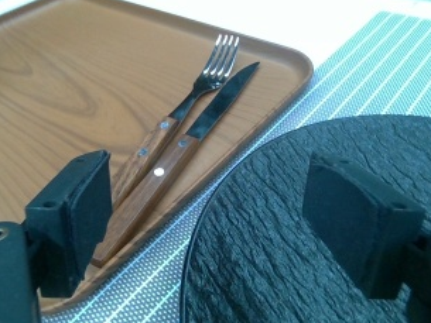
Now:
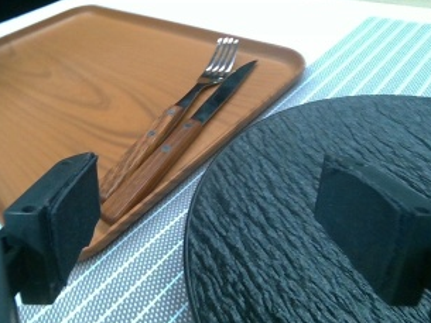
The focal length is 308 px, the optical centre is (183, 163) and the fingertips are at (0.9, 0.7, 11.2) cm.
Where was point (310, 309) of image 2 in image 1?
out of view
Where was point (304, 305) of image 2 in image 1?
out of view
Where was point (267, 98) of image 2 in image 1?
[271, 109]
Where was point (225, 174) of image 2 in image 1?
[226, 210]
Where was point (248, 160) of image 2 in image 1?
[251, 192]
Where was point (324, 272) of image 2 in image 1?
out of view
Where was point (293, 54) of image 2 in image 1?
[299, 56]
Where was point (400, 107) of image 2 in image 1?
[421, 131]
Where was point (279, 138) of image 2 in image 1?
[286, 165]
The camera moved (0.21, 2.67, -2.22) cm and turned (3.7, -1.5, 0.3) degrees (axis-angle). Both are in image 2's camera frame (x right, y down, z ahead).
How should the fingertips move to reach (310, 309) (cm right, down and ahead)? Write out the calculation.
In image 1: out of view, so can't triangulate
Depth ≈ 12.3 cm
Right of the camera = (x − centre x) × depth / focal length = (310 − 183) × 12.3 / 308 = 5.1 cm
Down from the camera = (y − centre y) × depth / focal length = (309 − 163) × 12.3 / 308 = 5.8 cm
Offset = (right, down, depth) − fingertips = (5.1, 5.8, 12.3) − (0.9, 0.7, 11.2) = (4.2, 5.1, 1.1) cm
Between the fingers? no
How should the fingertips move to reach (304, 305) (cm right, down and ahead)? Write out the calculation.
In image 1: out of view, so can't triangulate
Depth ≈ 12.4 cm
Right of the camera = (x − centre x) × depth / focal length = (304 − 183) × 12.4 / 308 = 4.9 cm
Down from the camera = (y − centre y) × depth / focal length = (305 − 163) × 12.4 / 308 = 5.7 cm
Offset = (right, down, depth) − fingertips = (4.9, 5.7, 12.4) − (0.9, 0.7, 11.2) = (4.0, 5.0, 1.2) cm
Between the fingers? no
